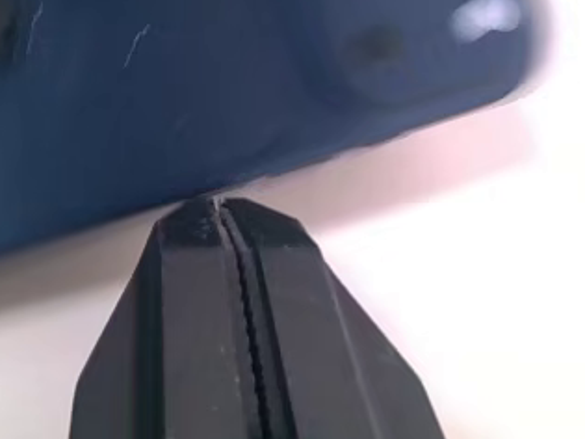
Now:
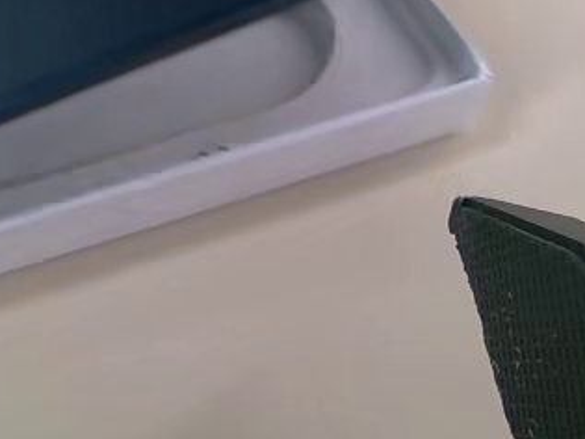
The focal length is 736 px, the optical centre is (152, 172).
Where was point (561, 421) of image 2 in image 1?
on the gripper
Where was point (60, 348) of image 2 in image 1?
out of view
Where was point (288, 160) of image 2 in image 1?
out of view
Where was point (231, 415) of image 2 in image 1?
out of view
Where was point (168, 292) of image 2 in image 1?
out of view
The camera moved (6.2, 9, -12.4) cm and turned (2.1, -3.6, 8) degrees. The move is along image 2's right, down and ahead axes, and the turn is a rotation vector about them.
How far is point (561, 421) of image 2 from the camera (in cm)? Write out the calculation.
Match in image 1: it moves with the camera, so can't triangulate
Estimated depth ≈ 7.5 cm
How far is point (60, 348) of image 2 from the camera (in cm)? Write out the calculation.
Match in image 1: out of view, so can't triangulate
Estimated depth ≈ 16.3 cm
